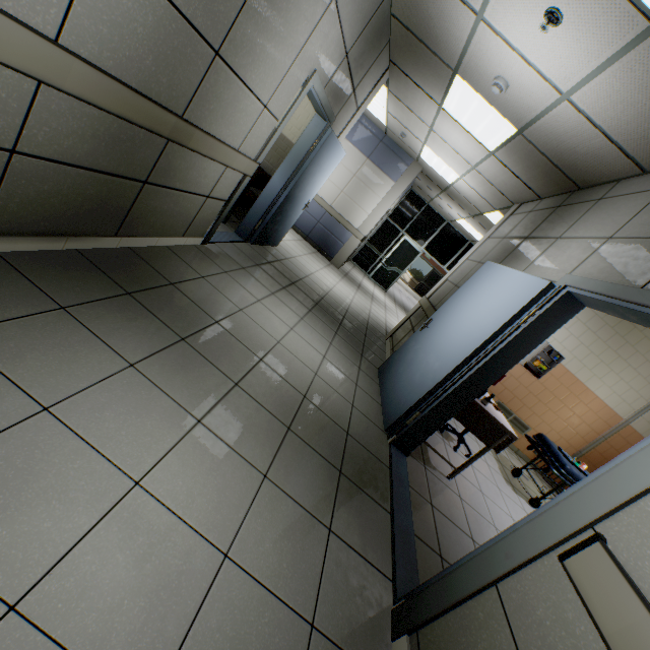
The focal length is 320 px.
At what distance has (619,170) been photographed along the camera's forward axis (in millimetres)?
3066

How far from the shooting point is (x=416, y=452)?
3529 mm

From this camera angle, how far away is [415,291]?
2512 cm

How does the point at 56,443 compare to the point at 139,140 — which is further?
the point at 139,140

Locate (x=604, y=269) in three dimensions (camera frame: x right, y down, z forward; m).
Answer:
(2.07, -0.41, 2.41)

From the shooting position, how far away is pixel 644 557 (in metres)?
1.12

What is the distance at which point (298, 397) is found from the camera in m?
2.77

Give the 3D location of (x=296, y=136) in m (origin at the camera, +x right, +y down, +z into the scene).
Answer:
(-0.48, -3.12, 5.38)

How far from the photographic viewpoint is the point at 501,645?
127 centimetres

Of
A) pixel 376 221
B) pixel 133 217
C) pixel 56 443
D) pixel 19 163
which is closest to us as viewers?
pixel 56 443

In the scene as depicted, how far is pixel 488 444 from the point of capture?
133 inches

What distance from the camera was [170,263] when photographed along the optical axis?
3037mm

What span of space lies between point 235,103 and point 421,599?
3.56 meters

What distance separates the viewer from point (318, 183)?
551cm

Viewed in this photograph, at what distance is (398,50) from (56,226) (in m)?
4.52

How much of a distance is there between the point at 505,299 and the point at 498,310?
0.46 ft

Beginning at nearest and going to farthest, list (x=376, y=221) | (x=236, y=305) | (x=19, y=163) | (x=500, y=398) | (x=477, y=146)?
(x=19, y=163)
(x=236, y=305)
(x=477, y=146)
(x=500, y=398)
(x=376, y=221)

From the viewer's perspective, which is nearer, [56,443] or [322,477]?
[56,443]

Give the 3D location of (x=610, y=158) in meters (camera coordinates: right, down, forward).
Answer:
(2.66, -1.54, 3.02)

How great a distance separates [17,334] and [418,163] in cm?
849

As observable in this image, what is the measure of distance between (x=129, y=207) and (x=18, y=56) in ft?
4.05

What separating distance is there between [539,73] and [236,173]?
9.58ft
